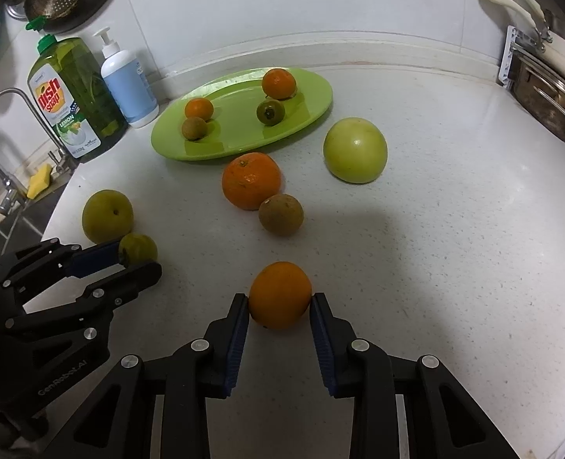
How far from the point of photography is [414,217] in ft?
0.51

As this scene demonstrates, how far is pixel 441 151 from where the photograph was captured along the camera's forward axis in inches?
7.43

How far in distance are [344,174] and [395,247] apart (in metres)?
0.06

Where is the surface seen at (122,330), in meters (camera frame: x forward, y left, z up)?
(0.136, 0.117, -0.073)

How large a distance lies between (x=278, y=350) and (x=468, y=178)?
21.0 cm

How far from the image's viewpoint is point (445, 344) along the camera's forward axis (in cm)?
10.4

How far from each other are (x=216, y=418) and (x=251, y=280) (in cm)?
8.9

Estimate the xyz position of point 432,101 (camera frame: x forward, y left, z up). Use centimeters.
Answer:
(24.5, -20.3, 17.4)

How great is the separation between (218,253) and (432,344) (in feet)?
0.49

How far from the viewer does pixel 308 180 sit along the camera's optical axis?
0.19 meters

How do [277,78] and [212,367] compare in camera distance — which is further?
[277,78]

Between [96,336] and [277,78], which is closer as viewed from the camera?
[96,336]

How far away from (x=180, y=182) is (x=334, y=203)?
0.14 m

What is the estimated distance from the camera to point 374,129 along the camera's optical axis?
0.15 metres

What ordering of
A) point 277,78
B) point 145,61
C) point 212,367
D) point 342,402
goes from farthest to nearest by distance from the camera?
1. point 145,61
2. point 277,78
3. point 342,402
4. point 212,367

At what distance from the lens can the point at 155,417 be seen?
0.326 feet

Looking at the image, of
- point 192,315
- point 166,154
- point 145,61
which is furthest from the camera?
point 145,61

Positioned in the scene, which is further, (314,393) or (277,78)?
(277,78)

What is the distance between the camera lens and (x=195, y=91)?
0.30 meters

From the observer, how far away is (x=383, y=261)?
0.460ft

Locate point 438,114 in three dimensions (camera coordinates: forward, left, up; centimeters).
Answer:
(22.6, -19.2, 14.4)

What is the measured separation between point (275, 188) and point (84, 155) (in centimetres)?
36.8

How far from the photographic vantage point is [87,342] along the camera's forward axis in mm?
68
